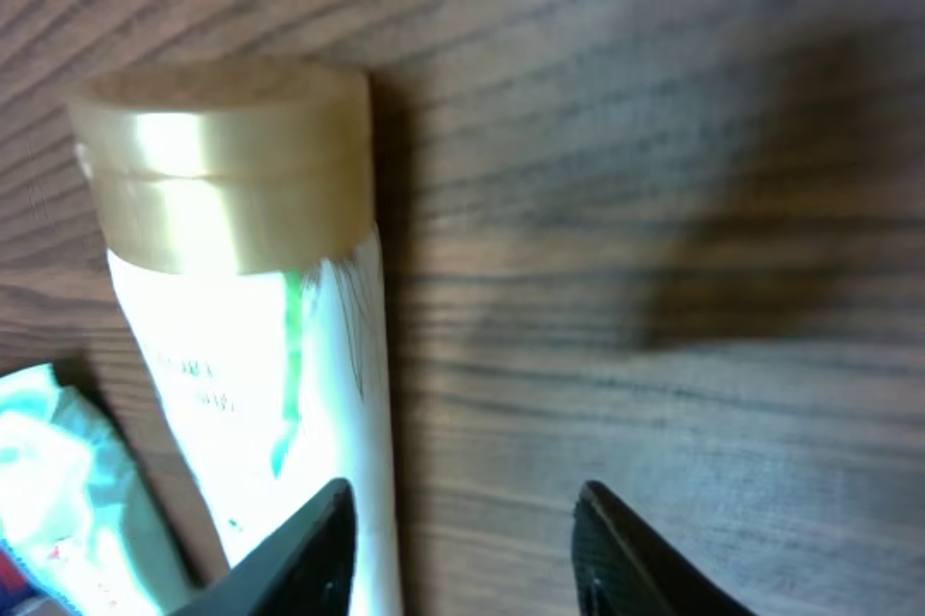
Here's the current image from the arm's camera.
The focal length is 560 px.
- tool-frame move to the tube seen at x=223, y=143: 0.034m to the left; 0.059m up; 0.011m forward.
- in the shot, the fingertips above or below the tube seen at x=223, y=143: Below.
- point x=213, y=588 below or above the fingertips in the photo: Below.
